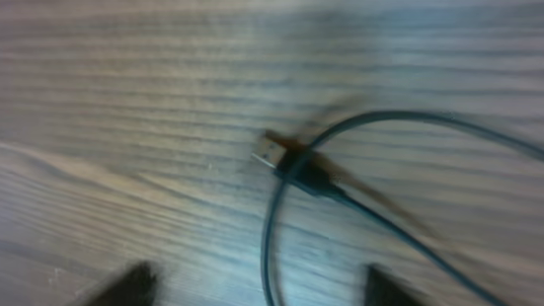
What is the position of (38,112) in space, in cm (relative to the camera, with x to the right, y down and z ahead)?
(-13.6, -2.4, 18.2)

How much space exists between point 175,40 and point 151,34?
1.3cm

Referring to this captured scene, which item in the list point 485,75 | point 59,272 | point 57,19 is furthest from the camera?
point 59,272

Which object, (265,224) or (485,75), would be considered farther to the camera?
(265,224)

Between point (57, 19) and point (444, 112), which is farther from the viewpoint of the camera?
point (57, 19)

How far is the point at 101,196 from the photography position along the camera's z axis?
18.9 centimetres

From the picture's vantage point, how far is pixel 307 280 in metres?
0.18

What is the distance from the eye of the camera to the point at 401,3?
138 mm

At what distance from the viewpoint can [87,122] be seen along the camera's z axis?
7.00 inches

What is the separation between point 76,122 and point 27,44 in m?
0.05

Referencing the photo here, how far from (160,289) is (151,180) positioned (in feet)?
0.24

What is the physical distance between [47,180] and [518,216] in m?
0.26

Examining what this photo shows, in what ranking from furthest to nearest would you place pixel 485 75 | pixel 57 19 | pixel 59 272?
pixel 59 272
pixel 57 19
pixel 485 75

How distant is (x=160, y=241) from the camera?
0.619ft

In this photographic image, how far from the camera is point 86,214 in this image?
19.4 centimetres

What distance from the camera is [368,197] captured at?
0.16m

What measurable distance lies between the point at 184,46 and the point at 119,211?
4.12 inches

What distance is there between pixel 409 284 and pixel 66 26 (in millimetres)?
226

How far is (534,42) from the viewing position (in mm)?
133

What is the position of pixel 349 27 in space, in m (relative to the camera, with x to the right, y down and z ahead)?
(0.034, -0.056, 0.144)

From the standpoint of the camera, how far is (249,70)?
0.16 meters

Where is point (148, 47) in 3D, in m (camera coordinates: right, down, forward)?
(-0.063, -0.053, 0.161)

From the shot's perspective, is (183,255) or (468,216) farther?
(183,255)
